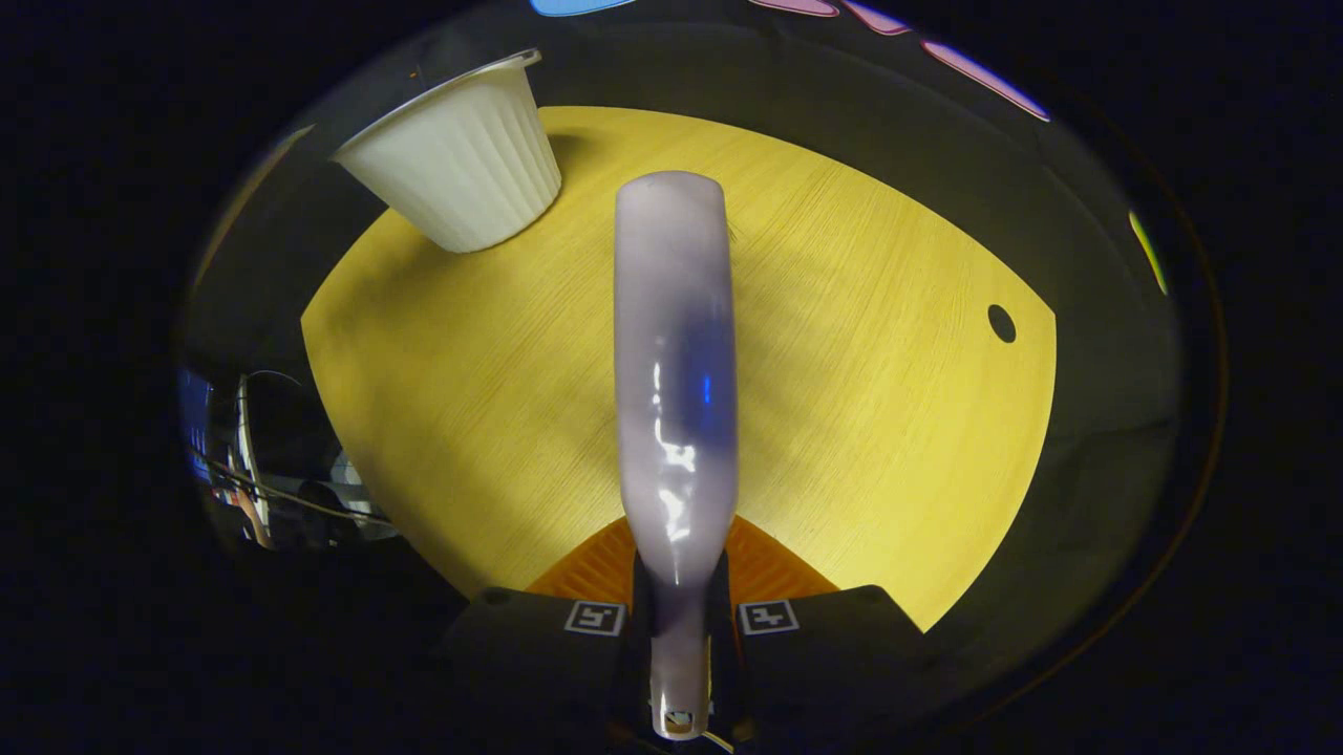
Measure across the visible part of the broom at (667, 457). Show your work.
Real size ≈ 3.7 cm
Edge pixels: (618, 460), (737, 455)
Size in the image = √((737 - 618)² + (460 - 455)²) = 119 px
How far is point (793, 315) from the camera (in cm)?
23.9
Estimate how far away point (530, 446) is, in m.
0.228
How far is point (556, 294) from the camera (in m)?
0.256
